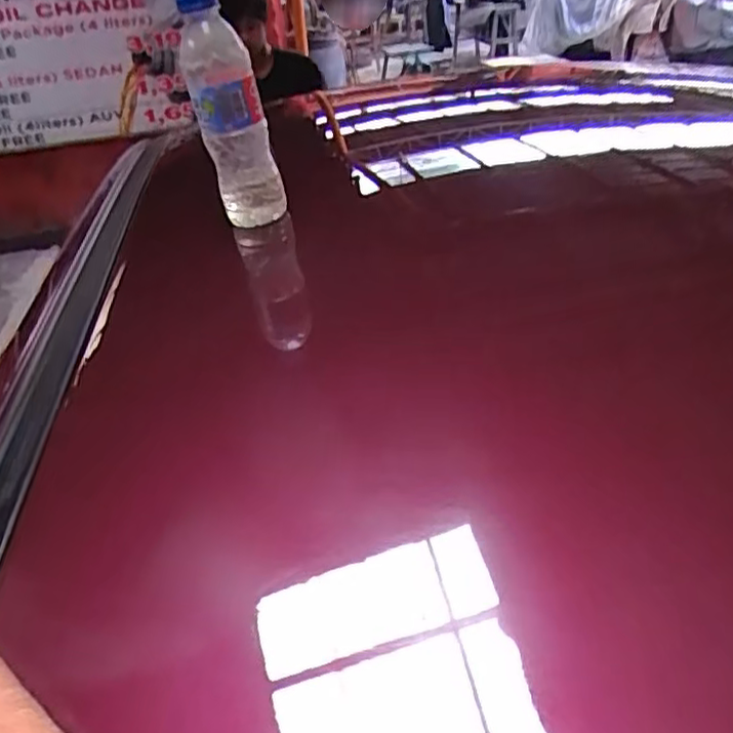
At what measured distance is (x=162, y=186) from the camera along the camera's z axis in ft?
3.858

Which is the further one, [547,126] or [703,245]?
[703,245]

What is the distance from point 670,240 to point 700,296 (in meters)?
0.142

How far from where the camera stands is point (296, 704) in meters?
1.054

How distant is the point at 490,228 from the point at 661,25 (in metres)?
1.548

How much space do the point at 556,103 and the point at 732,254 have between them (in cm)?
49.4

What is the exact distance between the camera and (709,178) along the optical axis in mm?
1126

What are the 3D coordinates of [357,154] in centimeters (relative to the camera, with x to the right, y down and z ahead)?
(-1.7, -38.1, 120.9)

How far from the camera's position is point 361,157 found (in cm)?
120.6

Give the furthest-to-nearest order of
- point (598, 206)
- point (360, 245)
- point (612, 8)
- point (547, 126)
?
point (612, 8), point (360, 245), point (598, 206), point (547, 126)

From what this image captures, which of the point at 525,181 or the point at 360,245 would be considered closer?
the point at 525,181

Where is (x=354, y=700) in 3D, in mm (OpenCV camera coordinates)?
(-19, 505, 1030)

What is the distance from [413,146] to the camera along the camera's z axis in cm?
116.8

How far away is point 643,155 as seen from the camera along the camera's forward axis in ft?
3.639

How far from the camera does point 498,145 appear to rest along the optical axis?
3.609 feet

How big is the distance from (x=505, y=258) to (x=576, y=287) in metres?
0.149

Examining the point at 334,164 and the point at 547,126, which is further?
the point at 334,164

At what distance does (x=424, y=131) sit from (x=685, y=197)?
1.523 ft

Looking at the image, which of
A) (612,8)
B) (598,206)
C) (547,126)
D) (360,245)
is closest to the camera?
(547,126)

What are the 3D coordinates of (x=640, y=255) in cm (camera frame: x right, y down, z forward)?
(51.2, -20.8, 126.3)

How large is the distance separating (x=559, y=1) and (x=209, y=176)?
1583 mm

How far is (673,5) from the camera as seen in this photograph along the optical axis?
2.192 meters

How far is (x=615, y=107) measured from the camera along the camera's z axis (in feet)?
3.408
